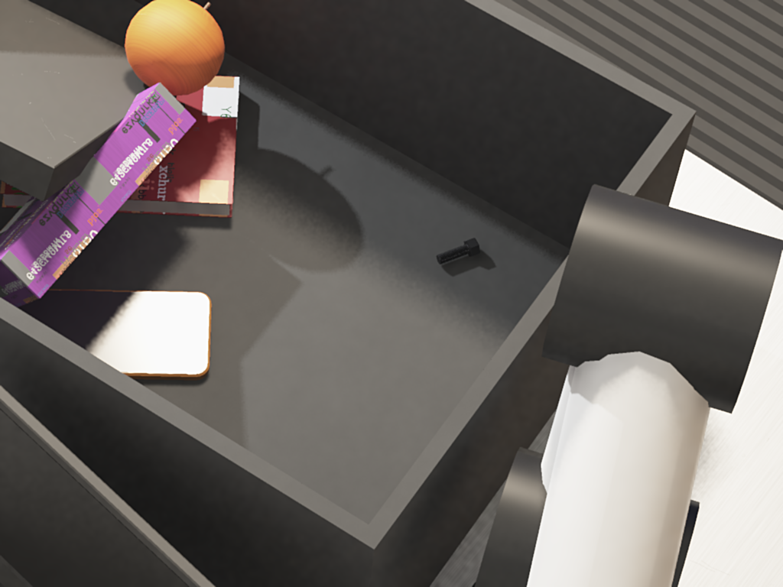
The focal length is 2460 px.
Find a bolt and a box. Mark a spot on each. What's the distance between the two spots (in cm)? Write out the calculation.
Bolt: at (459, 251), depth ≈ 185.0 cm
Box: at (87, 197), depth ≈ 174.5 cm
Difference across the image ≈ 27.0 cm
Depth difference = 185.0 - 174.5 = 10.5 cm
Straight-line distance = sqrt(difference across the image^2 + depth difference^2) = sqrt(27.0^2 + 10.5^2) = 29.0 cm
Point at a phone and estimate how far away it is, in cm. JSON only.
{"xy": [134, 329], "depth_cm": 179.9}
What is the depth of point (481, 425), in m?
1.581
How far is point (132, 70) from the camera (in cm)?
185.5
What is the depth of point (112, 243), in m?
1.846
